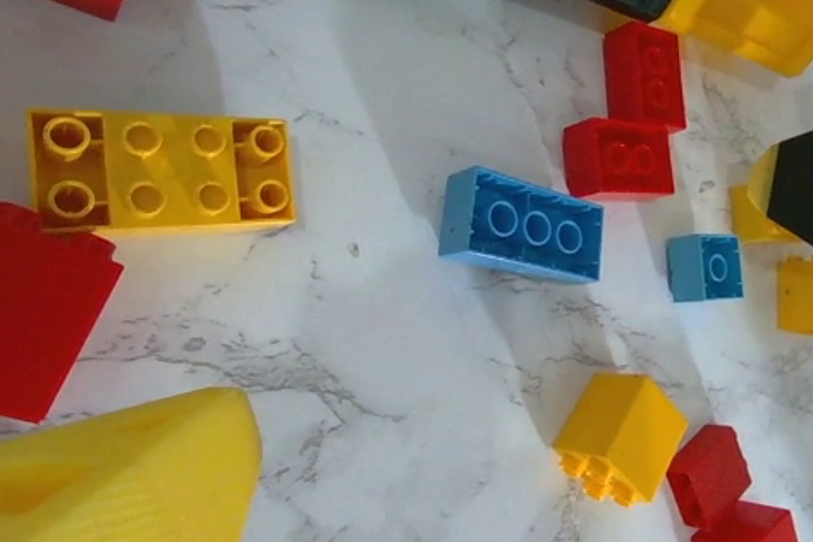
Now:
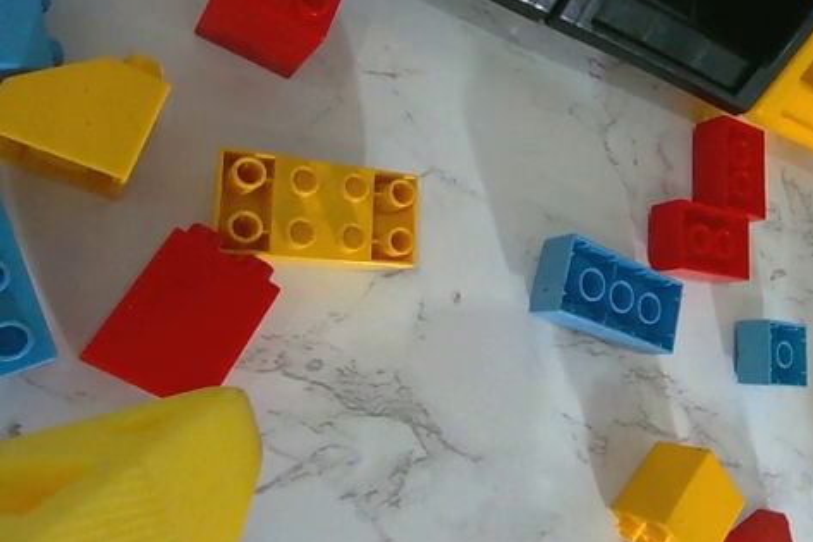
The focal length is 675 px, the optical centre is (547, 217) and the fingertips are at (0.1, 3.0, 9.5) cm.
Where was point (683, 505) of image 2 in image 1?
[624, 435]
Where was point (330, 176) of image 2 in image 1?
[175, 130]
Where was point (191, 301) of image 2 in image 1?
[8, 295]
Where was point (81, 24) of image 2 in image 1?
out of view
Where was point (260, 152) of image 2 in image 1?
[80, 110]
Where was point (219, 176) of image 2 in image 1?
[29, 143]
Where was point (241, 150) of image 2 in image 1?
[54, 110]
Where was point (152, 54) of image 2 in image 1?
out of view
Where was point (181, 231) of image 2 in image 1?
out of view
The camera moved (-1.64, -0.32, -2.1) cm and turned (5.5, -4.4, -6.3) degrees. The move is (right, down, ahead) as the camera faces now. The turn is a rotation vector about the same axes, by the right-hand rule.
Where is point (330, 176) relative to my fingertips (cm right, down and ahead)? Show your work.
In image 1: (175, 130)
Lens distortion: small
With the camera's turn undone = (175, 130) rotated by (-5.5, 4.4, 6.3) degrees = (251, 162)
Disparity in x = 251 - 330 = -79 px
Pixels from centre = 251 - 547 = -296 px
Depth = (focal length * move right - pixels from centre * move ahead) / disparity = (675 * (-1.64) - (-296) * (-2.1)) / (-79) = (-1107 - 621.6) / (-79) = -1728.6 / (-79) = 21.9 cm
Right of the camera = (x - centre x) * depth / focal length = (330 - 547) * 21.9 / 675 = -7.0 cm
Down from the camera = (y - centre y) * depth / focal length = (176 - 217) * 21.9 / 675 = -1.3 cm
Offset = (right, down, depth) - fingertips = (-7.0, -1.3, 21.9) - (0.1, 3.0, 9.5) = (-7.1, -4.3, 12.4) cm
Between the fingers? no
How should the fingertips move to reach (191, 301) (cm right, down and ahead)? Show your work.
In image 1: (8, 295)
Lens distortion: small
With the camera's turn undone = (8, 295) rotated by (-5.5, 4.4, 6.3) degrees = (74, 301)
Disparity in x = 74 - 191 = -117 px
Pixels from centre = 74 - 547 = -473 px
Depth = (focal length * move right - pixels from centre * move ahead) / disparity = (675 * (-1.64) - (-473) * (-2.1)) / (-117) = (-1107 - 993.3) / (-117) = -2100.3 / (-117) = 18.0 cm
Right of the camera = (x - centre x) * depth / focal length = (191 - 547) * 18.0 / 675 = -9.5 cm
Down from the camera = (y - centre y) * depth / focal length = (301 - 217) * 18.0 / 675 = 2.2 cm
Offset = (right, down, depth) - fingertips = (-9.5, 2.2, 18.0) - (0.1, 3.0, 9.5) = (-9.6, -0.8, 8.5) cm
Between the fingers? no
